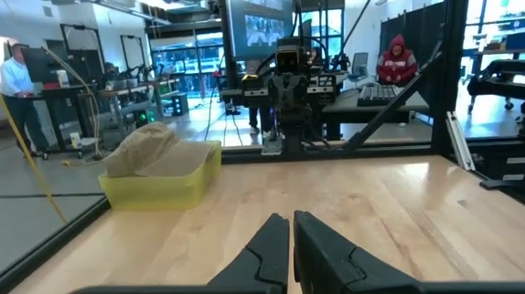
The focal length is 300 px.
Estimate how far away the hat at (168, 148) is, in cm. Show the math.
Actual span ≈ 18.9 cm
Edge pixels: (114, 150), (212, 148)
Span in pixels = √((212 - 114)² + (150 - 148)²) = 98 px
Distance = focal length · actual span / span in pixels = 300 · 18.9 / 98 = 57.9 cm
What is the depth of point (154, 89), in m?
4.946
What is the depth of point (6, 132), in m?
5.078
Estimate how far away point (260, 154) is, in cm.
76.9
